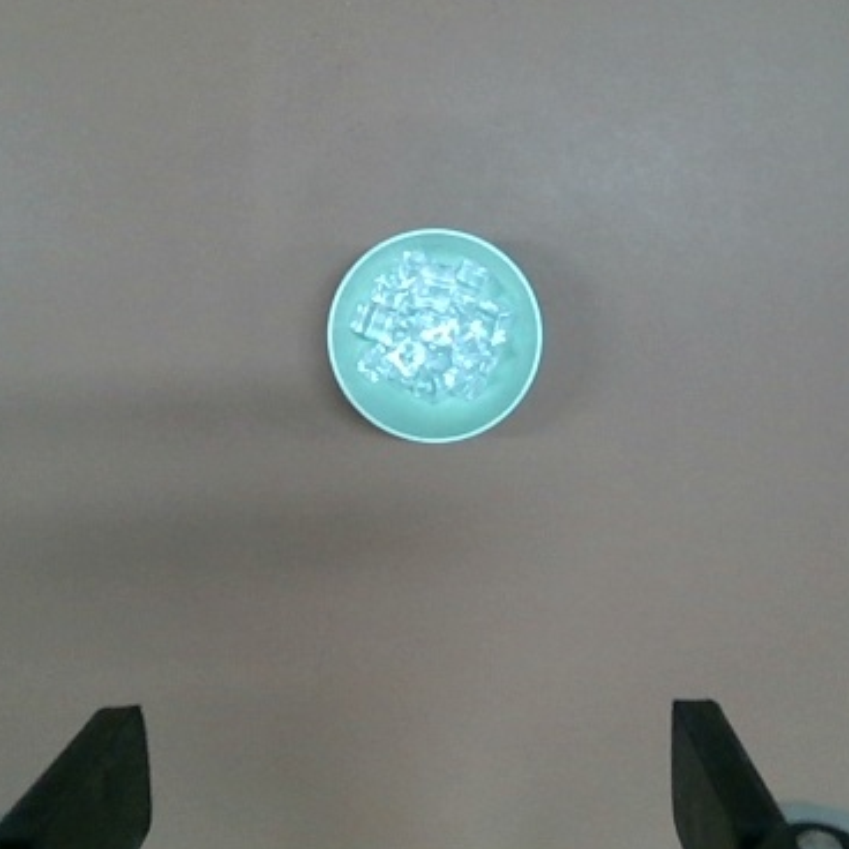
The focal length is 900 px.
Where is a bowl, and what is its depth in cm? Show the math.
Position in the image: (524, 379)
Opposite edges: (326, 336), (543, 336)
Apparent span = 543 - 326 = 217 px
Physical span ≈ 13.8 cm
Distance from the camera = focal length × physical span / apparent span = 900 × 13.8 / 217 = 57.2 cm
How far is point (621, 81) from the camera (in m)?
0.589
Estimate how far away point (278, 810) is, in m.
0.665
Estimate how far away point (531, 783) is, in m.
0.666
